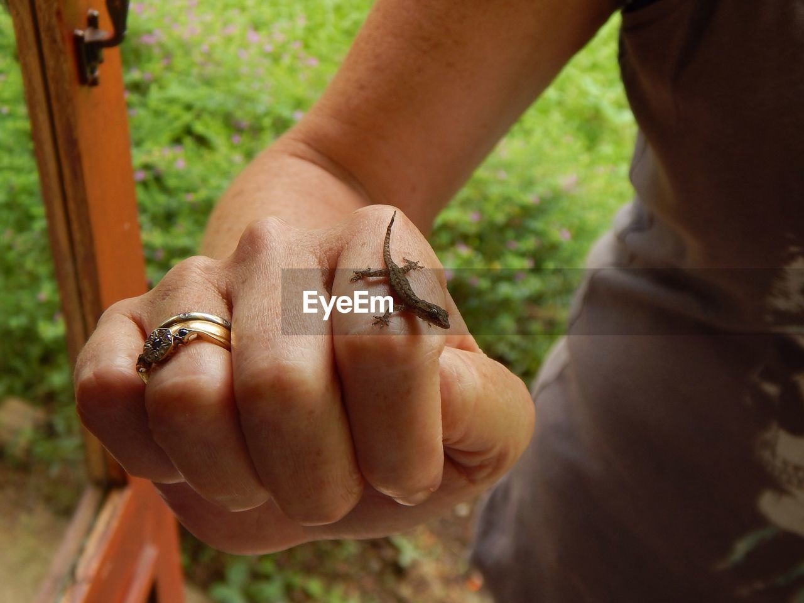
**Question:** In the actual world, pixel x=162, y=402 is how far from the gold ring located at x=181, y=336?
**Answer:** about 1.4 cm

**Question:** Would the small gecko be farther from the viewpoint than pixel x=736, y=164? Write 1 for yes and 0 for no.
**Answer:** 0

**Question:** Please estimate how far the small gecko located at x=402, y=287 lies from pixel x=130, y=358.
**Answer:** about 6.0 cm

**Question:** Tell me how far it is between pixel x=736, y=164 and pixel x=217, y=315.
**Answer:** about 15.8 cm

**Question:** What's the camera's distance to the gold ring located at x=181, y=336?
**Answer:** about 16.8 cm

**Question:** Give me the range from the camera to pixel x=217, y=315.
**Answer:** about 17.3 cm

